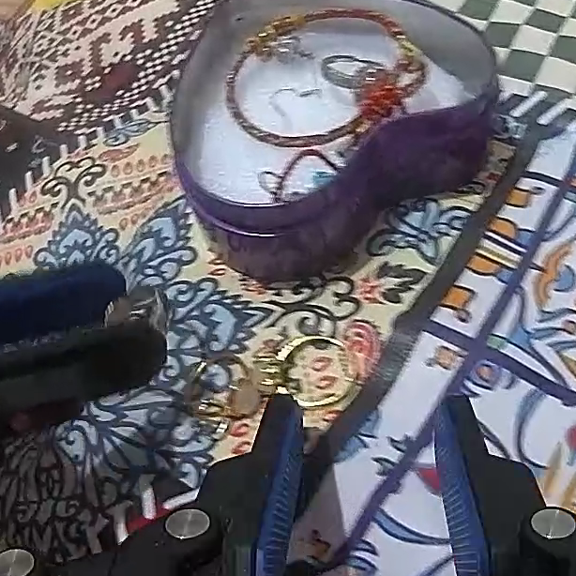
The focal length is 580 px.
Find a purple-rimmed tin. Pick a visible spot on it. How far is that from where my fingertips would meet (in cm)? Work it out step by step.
Where the fingertips would meet: pixel (365, 432), depth ≈ 12.9 cm
Purple-rimmed tin: pixel (423, 153), depth ≈ 16.0 cm
Ahead = object depth - fingertip depth = 16.0 - 12.9 = 3.1 cm
Right of the fingertips ≈ 1.7 cm
Down from the fingertips ≈ -7.0 cm
Total distance = √(ahead² + right² + down²) = √(3.1² + 1.7² + (-7.0)²) = 7.8 cm
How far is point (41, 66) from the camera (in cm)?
27.9
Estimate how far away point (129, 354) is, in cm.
12.6
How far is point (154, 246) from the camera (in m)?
0.179
